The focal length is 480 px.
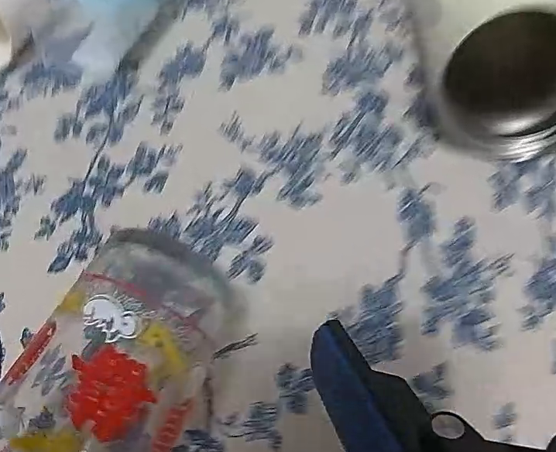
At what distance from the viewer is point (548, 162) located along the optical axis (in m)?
0.232

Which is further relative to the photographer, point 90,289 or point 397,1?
point 397,1

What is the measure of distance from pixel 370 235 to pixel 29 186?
0.171m

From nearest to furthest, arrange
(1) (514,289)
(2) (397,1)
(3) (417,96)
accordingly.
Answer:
(1) (514,289)
(3) (417,96)
(2) (397,1)

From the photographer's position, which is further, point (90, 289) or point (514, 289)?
point (514, 289)

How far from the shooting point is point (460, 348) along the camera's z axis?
0.187 metres

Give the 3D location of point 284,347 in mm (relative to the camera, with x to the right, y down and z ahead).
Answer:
(4, 48, 187)

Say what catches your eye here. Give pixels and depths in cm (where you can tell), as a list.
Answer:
- clear glass cup (109, 392)
- blue floral tablecloth (314, 178): 22.6 cm

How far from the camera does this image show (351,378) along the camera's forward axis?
10.0 centimetres

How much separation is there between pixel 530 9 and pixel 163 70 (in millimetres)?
201

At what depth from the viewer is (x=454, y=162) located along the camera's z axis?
23.1 centimetres

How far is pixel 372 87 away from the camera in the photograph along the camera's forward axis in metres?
0.255

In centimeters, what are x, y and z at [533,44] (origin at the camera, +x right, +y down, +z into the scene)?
(14.2, -9.0, 21.4)

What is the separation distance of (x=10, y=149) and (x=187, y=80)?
4.28 inches

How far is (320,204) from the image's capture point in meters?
0.219

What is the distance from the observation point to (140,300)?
140mm

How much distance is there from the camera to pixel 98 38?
0.775 feet

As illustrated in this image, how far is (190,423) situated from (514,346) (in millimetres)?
140
